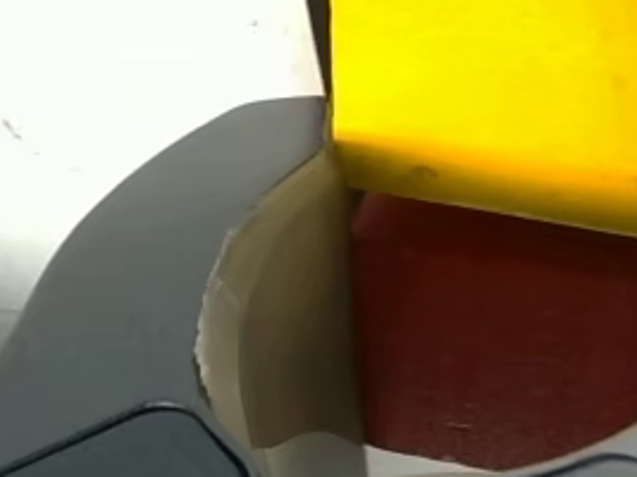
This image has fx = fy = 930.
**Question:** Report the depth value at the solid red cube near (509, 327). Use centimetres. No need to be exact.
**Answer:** 11

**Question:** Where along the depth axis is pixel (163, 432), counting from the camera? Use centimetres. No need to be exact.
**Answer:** 7

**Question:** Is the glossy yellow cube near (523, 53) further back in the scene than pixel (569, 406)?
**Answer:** no

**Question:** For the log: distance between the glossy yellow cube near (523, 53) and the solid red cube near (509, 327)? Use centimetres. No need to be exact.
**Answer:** 4

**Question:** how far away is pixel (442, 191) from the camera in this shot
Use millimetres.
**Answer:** 109

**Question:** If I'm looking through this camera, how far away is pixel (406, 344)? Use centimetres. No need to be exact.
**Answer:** 12

